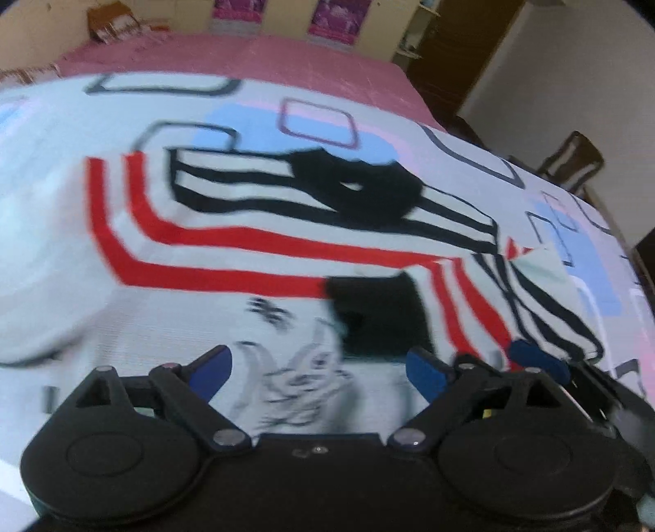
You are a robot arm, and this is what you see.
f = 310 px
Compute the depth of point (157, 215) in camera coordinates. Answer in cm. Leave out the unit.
20.0
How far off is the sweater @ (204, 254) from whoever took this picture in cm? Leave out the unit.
19.9
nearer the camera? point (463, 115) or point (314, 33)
point (314, 33)
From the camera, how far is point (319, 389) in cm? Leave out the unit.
17.3
